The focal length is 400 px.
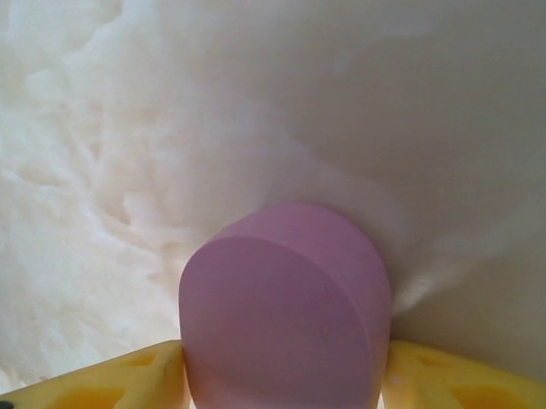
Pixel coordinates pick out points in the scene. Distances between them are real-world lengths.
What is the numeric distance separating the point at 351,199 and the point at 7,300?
6.51 inches

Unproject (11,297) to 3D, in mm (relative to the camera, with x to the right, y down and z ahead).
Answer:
(-111, 40, 172)

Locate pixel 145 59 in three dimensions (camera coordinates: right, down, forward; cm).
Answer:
(-3.0, -3.5, 9.7)

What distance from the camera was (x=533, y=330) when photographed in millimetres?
74

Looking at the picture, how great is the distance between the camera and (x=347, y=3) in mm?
71

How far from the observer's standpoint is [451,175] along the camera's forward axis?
7.2 centimetres

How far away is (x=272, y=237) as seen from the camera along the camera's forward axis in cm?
7.2

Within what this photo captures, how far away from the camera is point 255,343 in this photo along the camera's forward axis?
7.7 centimetres

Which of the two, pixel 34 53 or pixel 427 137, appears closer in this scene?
pixel 427 137

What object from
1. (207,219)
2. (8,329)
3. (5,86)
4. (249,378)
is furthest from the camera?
(8,329)

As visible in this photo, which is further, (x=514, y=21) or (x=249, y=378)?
(x=249, y=378)

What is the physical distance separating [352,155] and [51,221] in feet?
0.360

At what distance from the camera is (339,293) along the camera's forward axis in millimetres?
67

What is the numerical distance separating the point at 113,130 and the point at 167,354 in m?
0.062

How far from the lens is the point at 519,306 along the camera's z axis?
0.242 ft

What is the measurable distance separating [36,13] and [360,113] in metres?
0.093

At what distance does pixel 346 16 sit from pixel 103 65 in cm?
6.5

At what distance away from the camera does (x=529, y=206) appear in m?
0.068

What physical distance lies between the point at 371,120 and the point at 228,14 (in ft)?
0.121

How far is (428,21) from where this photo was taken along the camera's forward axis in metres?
0.066

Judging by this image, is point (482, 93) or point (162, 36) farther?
point (162, 36)

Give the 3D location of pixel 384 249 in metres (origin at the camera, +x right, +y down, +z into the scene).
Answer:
(0.023, 0.009, 0.083)

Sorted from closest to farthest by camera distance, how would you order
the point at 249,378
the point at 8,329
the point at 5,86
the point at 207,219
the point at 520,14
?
1. the point at 520,14
2. the point at 249,378
3. the point at 207,219
4. the point at 5,86
5. the point at 8,329
